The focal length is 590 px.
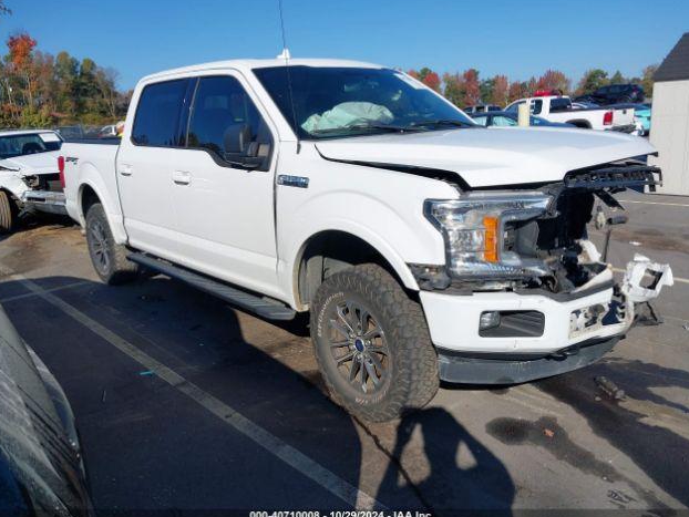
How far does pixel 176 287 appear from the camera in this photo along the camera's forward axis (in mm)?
6590

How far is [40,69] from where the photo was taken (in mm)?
49097

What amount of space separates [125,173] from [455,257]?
12.6ft

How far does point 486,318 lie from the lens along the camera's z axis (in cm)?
292

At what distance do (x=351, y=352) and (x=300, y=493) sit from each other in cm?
94

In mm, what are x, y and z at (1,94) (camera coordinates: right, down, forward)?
(-26667, -12754, 45727)

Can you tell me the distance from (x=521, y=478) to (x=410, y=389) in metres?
0.70

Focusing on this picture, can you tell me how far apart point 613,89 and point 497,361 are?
35488 millimetres

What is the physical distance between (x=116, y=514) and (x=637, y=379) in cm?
332

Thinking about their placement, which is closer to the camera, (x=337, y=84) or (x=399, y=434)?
(x=399, y=434)

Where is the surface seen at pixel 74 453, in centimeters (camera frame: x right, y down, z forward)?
(-88, 64, 192)

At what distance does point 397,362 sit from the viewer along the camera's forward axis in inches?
125

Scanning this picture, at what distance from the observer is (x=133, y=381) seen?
4.21 meters

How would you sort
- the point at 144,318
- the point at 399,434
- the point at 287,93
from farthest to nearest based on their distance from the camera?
the point at 144,318 → the point at 287,93 → the point at 399,434

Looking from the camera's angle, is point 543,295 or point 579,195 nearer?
point 543,295

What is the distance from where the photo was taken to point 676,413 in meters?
3.53

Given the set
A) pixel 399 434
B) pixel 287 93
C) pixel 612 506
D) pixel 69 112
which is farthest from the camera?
pixel 69 112

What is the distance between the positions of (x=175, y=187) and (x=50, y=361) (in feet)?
5.52

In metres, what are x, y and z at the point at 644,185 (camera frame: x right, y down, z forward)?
(1.71, -0.42, 3.35)

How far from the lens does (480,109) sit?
107 ft

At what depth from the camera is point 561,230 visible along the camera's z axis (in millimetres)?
3505

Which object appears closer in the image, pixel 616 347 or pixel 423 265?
pixel 423 265

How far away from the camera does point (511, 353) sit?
297 centimetres
